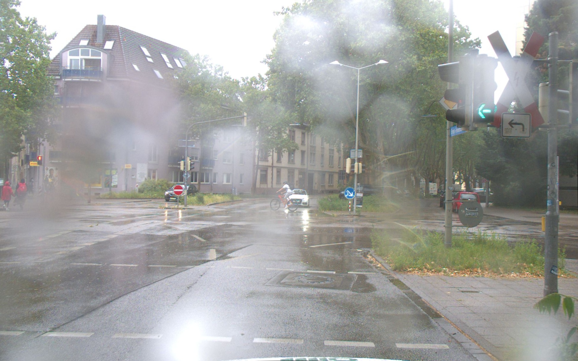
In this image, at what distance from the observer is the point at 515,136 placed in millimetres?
6504

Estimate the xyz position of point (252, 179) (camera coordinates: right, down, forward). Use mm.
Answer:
(-6155, 229, 72309)

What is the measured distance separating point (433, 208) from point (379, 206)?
26.0 meters

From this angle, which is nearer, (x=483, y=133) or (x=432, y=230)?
(x=483, y=133)

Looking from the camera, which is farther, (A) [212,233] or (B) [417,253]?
(A) [212,233]

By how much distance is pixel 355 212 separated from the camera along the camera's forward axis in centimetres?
2919

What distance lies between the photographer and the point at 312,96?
3327 centimetres

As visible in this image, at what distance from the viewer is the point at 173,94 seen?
191 ft

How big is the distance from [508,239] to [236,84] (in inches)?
1951

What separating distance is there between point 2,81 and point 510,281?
35.6 metres

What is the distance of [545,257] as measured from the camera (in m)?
9.49

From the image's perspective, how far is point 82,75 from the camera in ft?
168

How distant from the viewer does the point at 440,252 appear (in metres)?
9.97

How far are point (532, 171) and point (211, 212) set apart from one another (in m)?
26.3

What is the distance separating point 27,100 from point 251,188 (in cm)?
3907

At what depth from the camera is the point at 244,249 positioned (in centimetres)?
1073

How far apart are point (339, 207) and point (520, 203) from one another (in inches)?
853

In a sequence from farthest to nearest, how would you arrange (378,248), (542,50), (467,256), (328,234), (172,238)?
(172,238), (328,234), (378,248), (467,256), (542,50)

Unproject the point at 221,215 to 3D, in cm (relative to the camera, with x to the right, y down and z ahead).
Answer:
(-440, 220, 2951)

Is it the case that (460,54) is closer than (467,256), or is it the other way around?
(460,54)

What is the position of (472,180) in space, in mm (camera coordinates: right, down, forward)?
(2457, 34, 6675)

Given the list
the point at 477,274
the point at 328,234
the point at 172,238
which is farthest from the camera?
the point at 172,238

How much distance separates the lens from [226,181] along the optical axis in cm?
6727
